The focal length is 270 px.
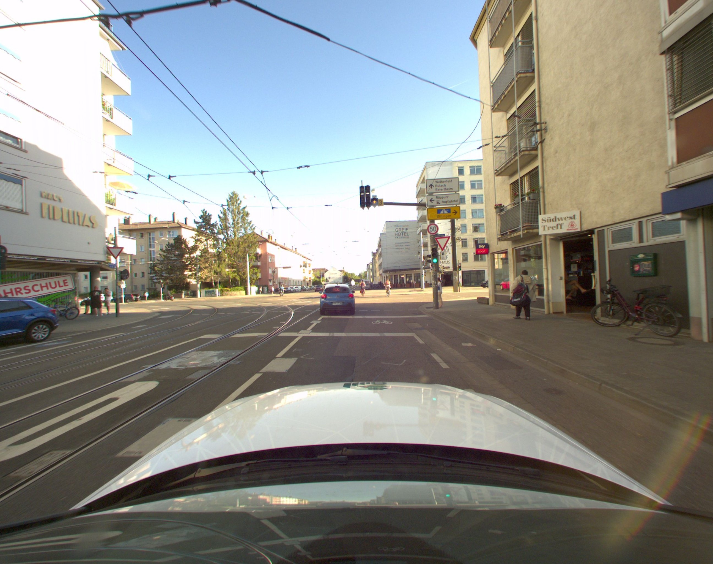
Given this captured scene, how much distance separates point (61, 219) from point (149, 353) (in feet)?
43.1

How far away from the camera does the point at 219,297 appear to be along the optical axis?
49.8m

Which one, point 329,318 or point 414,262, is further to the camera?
point 414,262

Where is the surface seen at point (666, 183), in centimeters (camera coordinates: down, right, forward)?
(-181, 579, 507)

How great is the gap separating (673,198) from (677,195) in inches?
3.0

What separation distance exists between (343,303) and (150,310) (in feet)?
65.9

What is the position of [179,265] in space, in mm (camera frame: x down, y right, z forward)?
(-3095, -37784, 55424)

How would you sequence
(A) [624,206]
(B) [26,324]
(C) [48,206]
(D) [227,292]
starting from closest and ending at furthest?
(A) [624,206] < (B) [26,324] < (C) [48,206] < (D) [227,292]

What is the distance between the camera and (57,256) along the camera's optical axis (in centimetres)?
1308

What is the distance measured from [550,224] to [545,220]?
0.63 feet

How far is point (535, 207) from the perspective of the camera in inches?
375

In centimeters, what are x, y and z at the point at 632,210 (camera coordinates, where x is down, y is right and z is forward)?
(-163, 642, 633)

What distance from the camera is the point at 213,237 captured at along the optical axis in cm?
5173

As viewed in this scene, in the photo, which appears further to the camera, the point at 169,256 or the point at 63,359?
the point at 169,256

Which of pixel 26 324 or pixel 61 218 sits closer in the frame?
pixel 26 324

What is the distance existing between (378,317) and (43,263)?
1754 cm

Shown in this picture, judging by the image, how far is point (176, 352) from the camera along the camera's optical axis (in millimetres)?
6324

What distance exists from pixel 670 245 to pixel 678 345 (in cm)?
225

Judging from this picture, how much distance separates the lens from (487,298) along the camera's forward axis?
13.9m

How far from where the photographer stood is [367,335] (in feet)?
26.3

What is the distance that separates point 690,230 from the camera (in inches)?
206

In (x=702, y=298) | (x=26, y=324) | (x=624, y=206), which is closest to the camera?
(x=702, y=298)

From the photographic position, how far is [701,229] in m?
5.04
